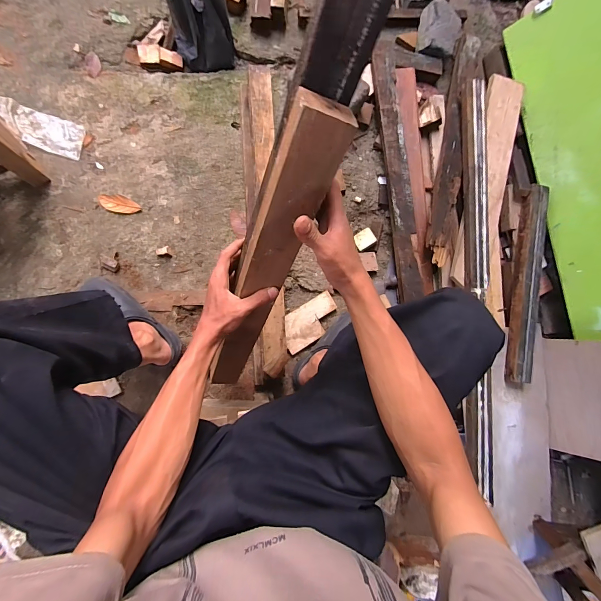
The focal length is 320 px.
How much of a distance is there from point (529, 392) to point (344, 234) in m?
0.963

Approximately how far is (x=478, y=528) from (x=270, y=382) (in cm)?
63.6

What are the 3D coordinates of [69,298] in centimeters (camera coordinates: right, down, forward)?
(-41.1, -0.3, 56.4)

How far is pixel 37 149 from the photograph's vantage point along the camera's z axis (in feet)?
2.622

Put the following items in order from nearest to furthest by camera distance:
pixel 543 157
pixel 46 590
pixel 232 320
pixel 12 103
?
pixel 46 590
pixel 232 320
pixel 12 103
pixel 543 157

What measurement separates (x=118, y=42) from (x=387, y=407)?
3.721 ft

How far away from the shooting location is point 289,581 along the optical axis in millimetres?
285

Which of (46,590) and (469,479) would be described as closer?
(46,590)

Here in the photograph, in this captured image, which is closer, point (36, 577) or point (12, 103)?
point (36, 577)

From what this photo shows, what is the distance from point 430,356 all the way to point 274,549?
29.4 cm

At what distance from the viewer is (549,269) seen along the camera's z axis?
964 millimetres

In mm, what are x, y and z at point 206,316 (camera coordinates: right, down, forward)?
(-141, 24, 473)

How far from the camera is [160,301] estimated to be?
2.723ft

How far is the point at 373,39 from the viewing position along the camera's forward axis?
275 millimetres

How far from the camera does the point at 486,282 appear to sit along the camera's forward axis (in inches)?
33.42

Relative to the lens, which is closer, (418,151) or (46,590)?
(46,590)

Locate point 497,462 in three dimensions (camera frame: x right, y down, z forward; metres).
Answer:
(0.586, 0.483, 0.941)

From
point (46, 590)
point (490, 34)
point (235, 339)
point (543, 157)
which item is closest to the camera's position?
point (46, 590)

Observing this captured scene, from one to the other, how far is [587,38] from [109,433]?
1.385m

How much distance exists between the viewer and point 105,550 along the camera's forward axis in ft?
0.949

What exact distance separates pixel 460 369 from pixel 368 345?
132 millimetres

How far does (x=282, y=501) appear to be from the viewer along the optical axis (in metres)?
0.399

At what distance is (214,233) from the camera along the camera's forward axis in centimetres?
86.1
